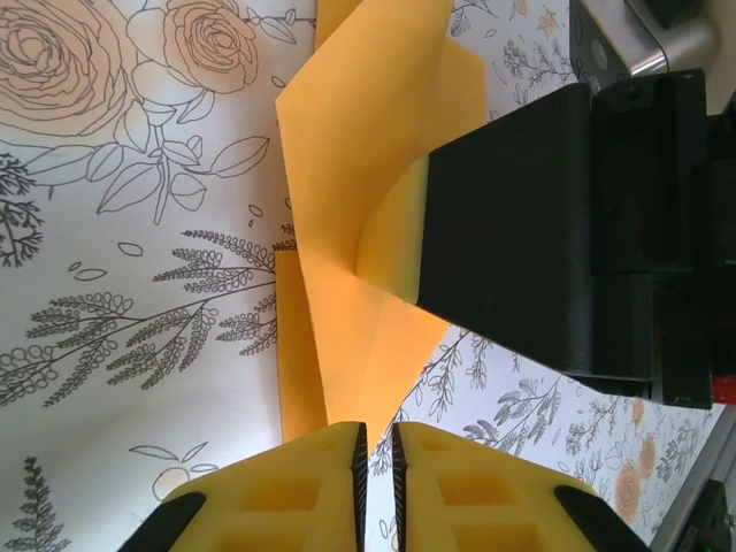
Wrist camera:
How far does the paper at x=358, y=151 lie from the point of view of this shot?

13.8 centimetres

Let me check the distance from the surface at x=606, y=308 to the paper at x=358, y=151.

8.6 centimetres

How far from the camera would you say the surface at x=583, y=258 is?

8.4 centimetres

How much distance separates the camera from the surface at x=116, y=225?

10.5 centimetres

